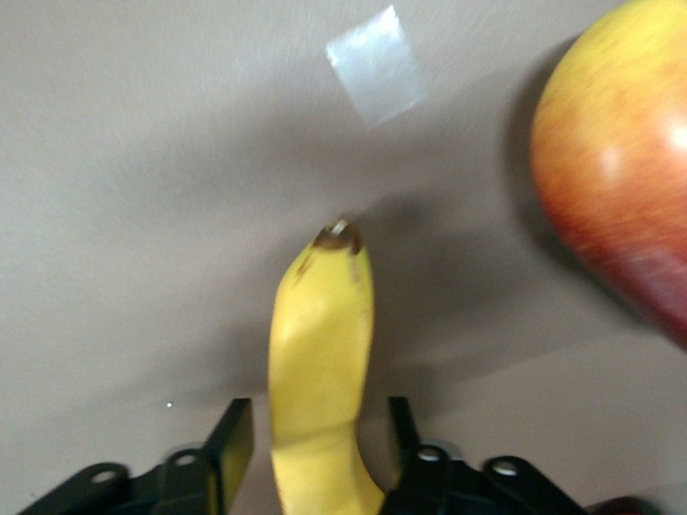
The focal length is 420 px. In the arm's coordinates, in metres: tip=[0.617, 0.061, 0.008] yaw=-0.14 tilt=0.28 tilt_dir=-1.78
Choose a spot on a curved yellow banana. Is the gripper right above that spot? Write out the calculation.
Curved yellow banana: at (320, 338)
Going straight down, the gripper lands at: (320, 419)
Error right in the image ≈ 0.003 m
Error up in the image ≈ 0.043 m
Image right, in the arm's axes = (cos(yaw), sin(yaw)) = (cos(-0.14), sin(-0.14)) = (0.990, -0.140)
Image up, in the arm's axes = (-sin(yaw), cos(yaw)) = (0.140, 0.990)
Move = error right × image right + error up × image up = 0.003 × (0.990, -0.140) + 0.043 × (0.140, 0.990) = (0.009, 0.042) m
New position = tip + move = (0.617, 0.061) + (0.009, 0.042) = (0.626, 0.103) m
Distance to move = √(0.009² + 0.042²) = 0.043 m
Lined up (within 0.02 m)? 0.043 ≥ 0.02, so no
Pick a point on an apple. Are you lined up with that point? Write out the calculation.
Apple: at (609, 128)
Going straight down, the gripper lands at: (320, 419)
Error right in the image ≈ 0.081 m
Error up in the image ≈ 0.109 m
Image right, in the arm's axes = (cos(yaw), sin(yaw)) = (cos(-0.14), sin(-0.14)) = (0.990, -0.140)
Image up, in the arm's axes = (-sin(yaw), cos(yaw)) = (0.140, 0.990)
Move = error right × image right + error up × image up = 0.081 × (0.990, -0.140) + 0.109 × (0.140, 0.990) = (0.095, 0.097) m
New position = tip + move = (0.617, 0.061) + (0.095, 0.097) = (0.712, 0.158) m
Distance to move = √(0.095² + 0.097²) = 0.136 m
Lined up (within 0.02 m)? 0.136 ≥ 0.02, so no
